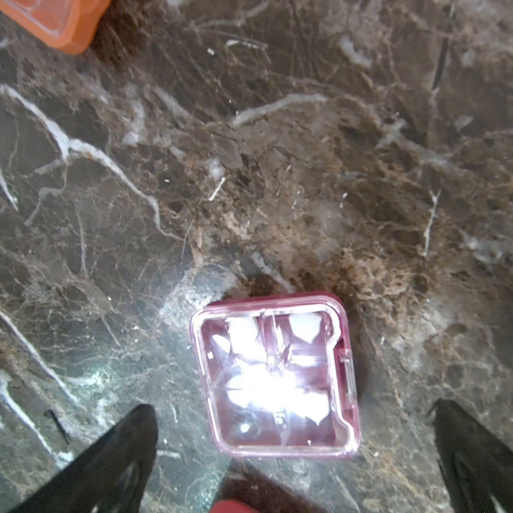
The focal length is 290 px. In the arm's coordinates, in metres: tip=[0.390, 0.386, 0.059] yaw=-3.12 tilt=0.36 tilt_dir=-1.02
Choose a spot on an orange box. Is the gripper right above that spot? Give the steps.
Orange box: at (61, 22)
Going straight down, the gripper lands at: (311, 364)
Gap right in the image ≈ -0.101 m
Gap up in the image ≈ 0.132 m
Image right, in the arm's axes = (cos(yaw), sin(yaw)) = (cos(-3.12), sin(-3.12)) = (-1.000, -0.022)
Image up, in the arm's axes = (-sin(yaw), cos(yaw)) = (0.022, -1.000)
Move = gap right × image right + gap up × image up = -0.101 × (-1.000, -0.022) + 0.132 × (0.022, -1.000) = (0.104, -0.130) m
Goal = tip + move = (0.390, 0.386) + (0.104, -0.130) = (0.494, 0.256) m
Length of the move = √(0.104² + (-0.130)²) = 0.166 m
Lined up (within 0.02 m)? 0.166 ≥ 0.02, so no
